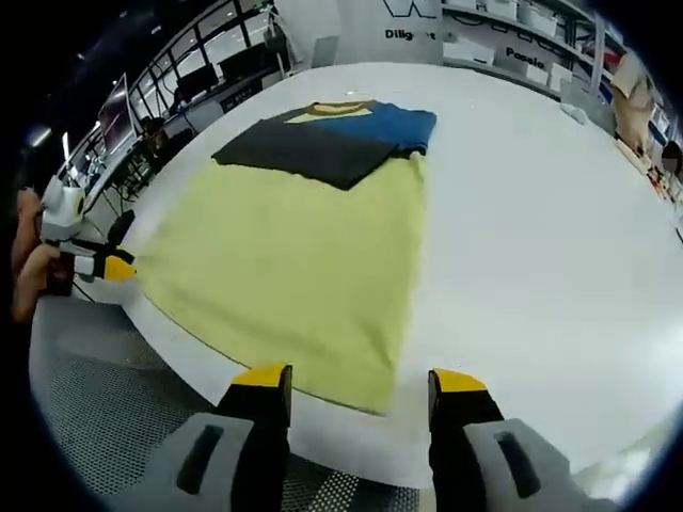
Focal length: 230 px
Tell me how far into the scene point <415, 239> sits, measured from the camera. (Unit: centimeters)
16.5 centimeters
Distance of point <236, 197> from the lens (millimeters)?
230 millimeters
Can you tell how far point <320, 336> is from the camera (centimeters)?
13.7 centimeters
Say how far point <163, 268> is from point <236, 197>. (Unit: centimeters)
12.4 centimeters
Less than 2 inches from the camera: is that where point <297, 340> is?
no
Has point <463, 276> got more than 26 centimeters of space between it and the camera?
no
